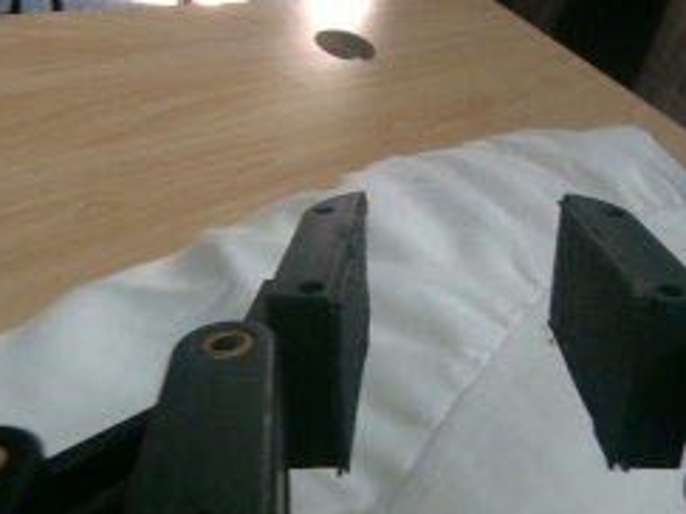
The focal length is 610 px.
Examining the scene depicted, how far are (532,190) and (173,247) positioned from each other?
0.748ft

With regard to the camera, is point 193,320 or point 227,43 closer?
point 193,320

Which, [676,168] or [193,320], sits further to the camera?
[676,168]

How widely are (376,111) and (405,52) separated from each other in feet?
0.359

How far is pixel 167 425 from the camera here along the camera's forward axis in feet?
0.201

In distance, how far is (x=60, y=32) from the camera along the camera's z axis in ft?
1.358

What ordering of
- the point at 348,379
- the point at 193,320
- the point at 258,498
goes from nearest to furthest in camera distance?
the point at 258,498 → the point at 348,379 → the point at 193,320

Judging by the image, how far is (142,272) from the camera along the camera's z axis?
287 mm

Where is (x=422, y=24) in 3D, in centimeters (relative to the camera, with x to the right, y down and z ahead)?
(7.5, -22.0, 56.3)

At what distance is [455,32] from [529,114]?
0.135 metres

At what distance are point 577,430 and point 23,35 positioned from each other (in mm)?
399

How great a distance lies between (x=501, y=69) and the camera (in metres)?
0.533

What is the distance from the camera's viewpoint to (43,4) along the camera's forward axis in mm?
1553

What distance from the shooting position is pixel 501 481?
0.252m

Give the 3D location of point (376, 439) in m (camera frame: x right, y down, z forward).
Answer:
(0.014, 0.073, 0.252)

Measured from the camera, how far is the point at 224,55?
0.441 meters

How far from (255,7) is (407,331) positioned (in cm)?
34.0

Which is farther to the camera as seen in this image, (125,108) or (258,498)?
(125,108)

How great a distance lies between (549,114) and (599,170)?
79mm

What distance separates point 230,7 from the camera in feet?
1.624

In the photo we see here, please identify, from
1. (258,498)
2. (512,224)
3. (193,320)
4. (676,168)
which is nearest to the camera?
(258,498)

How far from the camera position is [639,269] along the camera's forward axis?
0.076m

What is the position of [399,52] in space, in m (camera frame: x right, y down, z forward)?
(0.048, -0.174, 0.510)
